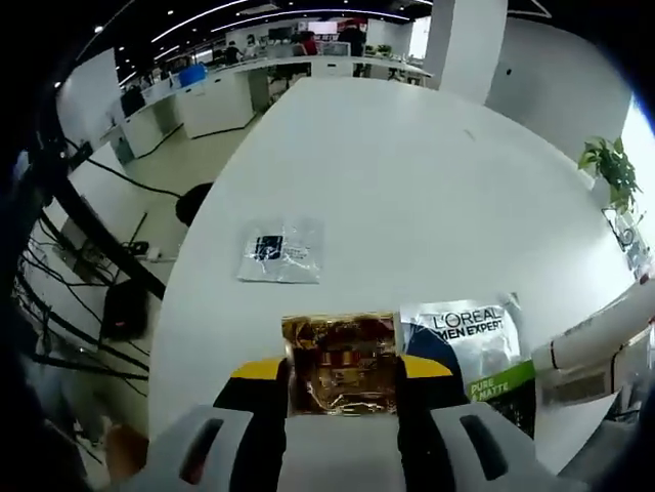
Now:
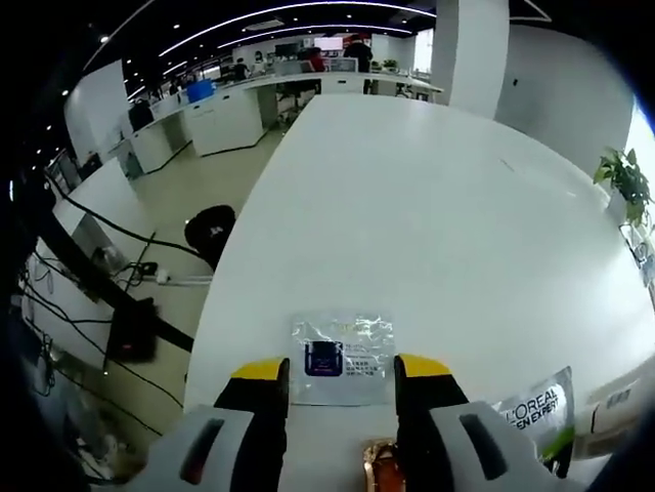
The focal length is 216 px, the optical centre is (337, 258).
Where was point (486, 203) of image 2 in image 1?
[434, 159]
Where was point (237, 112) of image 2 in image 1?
[228, 95]
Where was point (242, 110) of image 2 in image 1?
[232, 93]
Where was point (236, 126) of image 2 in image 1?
[227, 108]
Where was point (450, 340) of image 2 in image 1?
[375, 247]
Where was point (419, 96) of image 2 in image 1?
[411, 81]
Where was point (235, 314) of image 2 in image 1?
[211, 230]
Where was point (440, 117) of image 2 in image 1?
[415, 96]
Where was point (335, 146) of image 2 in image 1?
[306, 118]
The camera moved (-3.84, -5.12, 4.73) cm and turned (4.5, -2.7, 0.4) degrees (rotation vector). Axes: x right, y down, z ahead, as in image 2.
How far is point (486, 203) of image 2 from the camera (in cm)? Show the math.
In image 1: (434, 159)
Lens distortion: too large to triangulate
Depth ~ 21.9 cm
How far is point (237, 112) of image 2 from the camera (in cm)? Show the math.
In image 1: (228, 95)
Lens distortion: too large to triangulate
Depth ~ 170.3 cm
